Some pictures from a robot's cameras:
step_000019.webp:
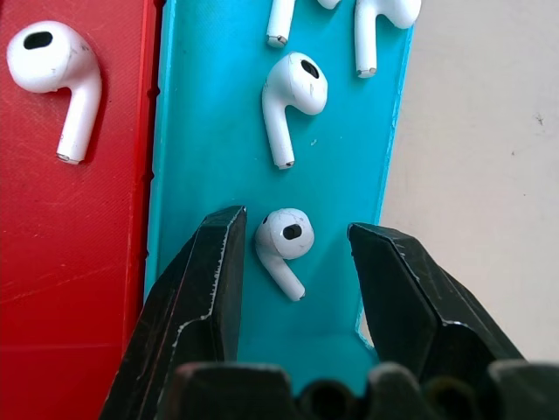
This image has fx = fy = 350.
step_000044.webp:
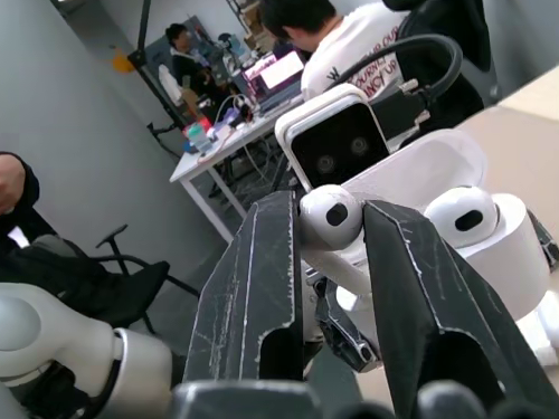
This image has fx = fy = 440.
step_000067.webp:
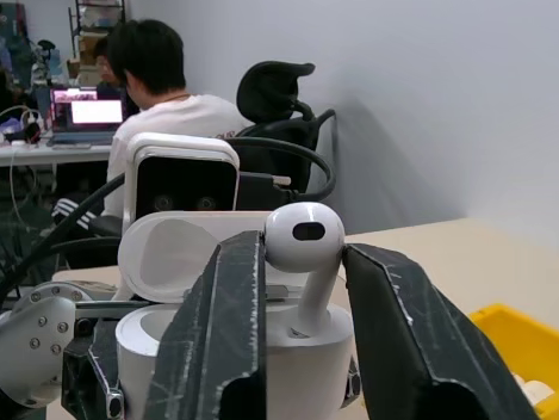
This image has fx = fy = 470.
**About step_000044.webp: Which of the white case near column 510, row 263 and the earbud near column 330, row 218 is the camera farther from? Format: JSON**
{"result": "white case"}

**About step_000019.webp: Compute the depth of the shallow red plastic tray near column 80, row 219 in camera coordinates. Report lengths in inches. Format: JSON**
{"result_in": 3.3}

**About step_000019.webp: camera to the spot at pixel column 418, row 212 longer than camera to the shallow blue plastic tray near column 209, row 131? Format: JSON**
{"result": true}

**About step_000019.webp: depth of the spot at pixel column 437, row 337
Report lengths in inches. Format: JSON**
{"result_in": 2.4}

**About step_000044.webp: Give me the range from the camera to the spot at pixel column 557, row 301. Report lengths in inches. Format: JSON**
{"result_in": 12.6}

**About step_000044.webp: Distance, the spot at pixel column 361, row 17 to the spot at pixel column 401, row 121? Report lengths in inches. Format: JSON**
{"result_in": 39.2}

